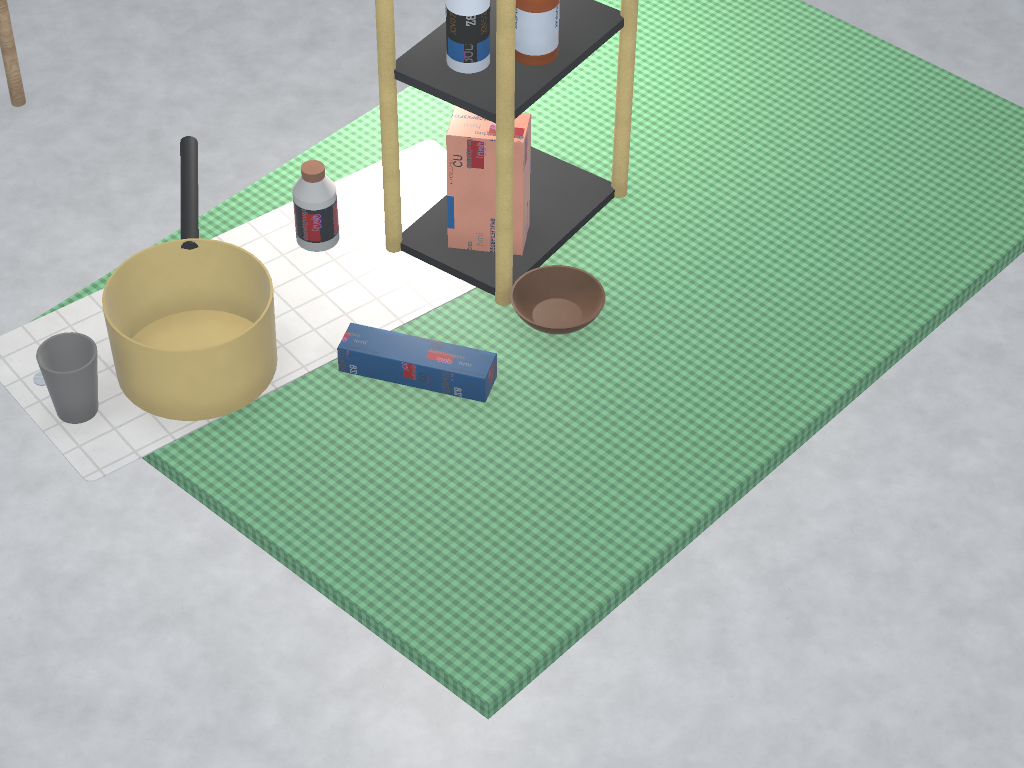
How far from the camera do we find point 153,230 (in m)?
3.739

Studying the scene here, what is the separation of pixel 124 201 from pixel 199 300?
124.9 centimetres

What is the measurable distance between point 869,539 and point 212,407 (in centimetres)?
119.3

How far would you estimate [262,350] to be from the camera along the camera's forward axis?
247.7cm

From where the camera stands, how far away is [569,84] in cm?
297.3

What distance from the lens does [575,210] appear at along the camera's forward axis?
275.0 centimetres

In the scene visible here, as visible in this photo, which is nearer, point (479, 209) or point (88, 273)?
point (479, 209)

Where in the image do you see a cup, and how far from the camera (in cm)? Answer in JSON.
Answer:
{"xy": [70, 375], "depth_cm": 241.2}

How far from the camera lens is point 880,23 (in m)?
4.217

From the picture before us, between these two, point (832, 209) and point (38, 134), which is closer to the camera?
point (832, 209)

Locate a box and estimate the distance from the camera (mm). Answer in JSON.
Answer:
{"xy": [417, 362], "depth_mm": 2503}

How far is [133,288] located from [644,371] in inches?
24.68

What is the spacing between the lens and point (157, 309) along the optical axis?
8.514 feet

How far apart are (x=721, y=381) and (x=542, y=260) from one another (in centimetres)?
30.1

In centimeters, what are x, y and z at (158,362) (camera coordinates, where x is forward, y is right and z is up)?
(241.9, -40.6, 2.5)

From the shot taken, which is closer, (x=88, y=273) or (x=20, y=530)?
(x=20, y=530)

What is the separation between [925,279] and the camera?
2681 millimetres

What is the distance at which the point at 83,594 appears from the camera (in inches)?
123.48

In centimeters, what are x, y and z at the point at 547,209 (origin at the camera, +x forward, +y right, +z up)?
(275.1, 4.6, 22.8)
